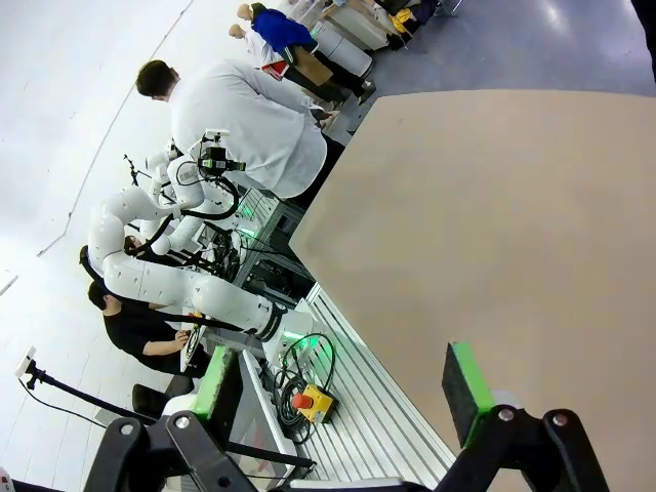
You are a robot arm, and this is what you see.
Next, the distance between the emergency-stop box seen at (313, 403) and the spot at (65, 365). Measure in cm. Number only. 336.1
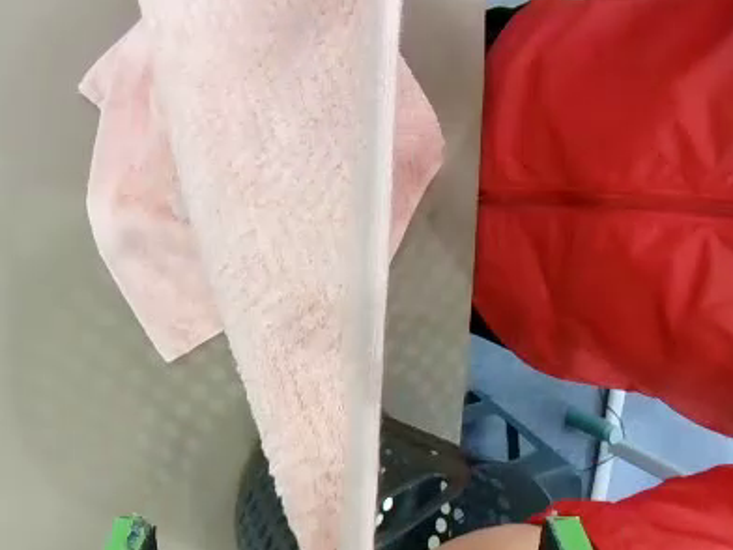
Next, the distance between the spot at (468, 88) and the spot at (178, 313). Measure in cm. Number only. 33.6
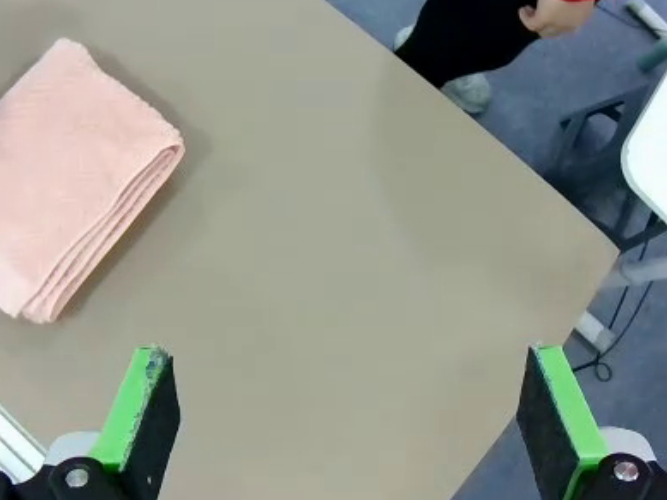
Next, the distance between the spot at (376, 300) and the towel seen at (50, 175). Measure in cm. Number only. 36.8
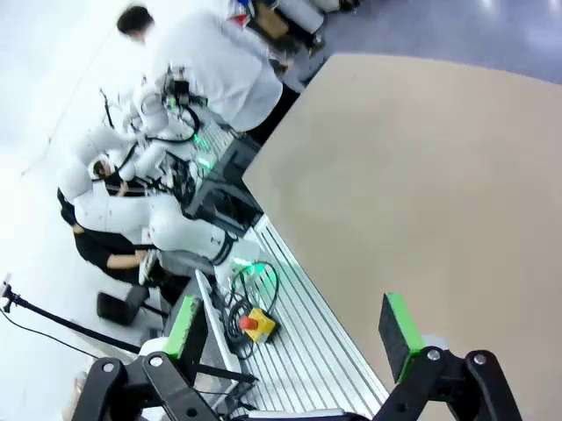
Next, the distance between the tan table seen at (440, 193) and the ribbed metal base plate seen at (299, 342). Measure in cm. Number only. 53.1
